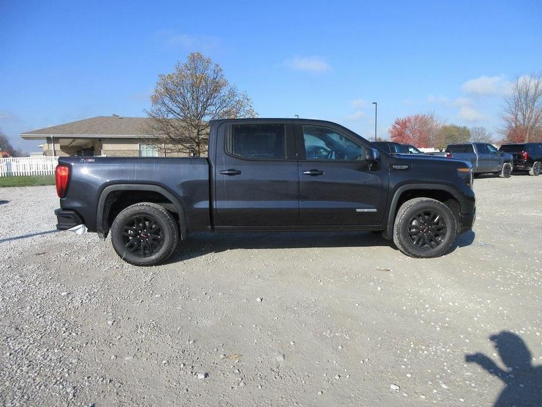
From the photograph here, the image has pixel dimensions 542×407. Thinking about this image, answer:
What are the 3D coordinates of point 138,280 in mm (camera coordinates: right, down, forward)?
(-1572, 907, 4387)

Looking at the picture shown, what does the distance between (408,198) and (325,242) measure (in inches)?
56.2

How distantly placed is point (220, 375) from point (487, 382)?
1855 mm

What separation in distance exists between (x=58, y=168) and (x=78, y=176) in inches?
11.1

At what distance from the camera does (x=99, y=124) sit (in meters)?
29.2

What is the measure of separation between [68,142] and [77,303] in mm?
28057

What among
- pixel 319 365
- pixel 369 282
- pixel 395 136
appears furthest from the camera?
pixel 395 136

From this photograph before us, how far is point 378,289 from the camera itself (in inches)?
162

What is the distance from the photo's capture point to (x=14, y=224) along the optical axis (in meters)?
7.41

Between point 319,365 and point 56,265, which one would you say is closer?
point 319,365

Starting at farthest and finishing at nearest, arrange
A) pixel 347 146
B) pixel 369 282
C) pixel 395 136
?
pixel 395 136 > pixel 347 146 > pixel 369 282

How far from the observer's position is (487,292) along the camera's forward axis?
4.01m

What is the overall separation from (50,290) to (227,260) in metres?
2.09

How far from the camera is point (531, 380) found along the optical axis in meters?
2.56

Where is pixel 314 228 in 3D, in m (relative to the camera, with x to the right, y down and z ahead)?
(0.59, 0.34, 4.99)

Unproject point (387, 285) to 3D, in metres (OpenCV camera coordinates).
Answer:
(1.33, 0.93, 4.21)

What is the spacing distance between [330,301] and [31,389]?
259 cm

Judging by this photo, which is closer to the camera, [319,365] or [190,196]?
[319,365]

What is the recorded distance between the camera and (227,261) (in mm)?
5012

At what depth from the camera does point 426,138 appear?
56375 millimetres

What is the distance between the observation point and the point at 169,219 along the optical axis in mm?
4766

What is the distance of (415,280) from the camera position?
4.35 m

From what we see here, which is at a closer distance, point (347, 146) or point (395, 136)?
point (347, 146)
